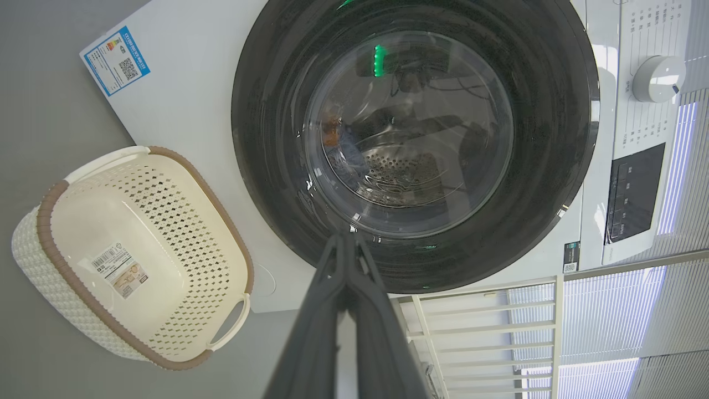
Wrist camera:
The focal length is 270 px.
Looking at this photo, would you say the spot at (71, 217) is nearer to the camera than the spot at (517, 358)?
yes
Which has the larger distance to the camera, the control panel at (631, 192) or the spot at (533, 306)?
the spot at (533, 306)
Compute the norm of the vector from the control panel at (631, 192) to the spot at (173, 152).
25.3 inches
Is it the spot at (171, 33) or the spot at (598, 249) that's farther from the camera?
the spot at (598, 249)
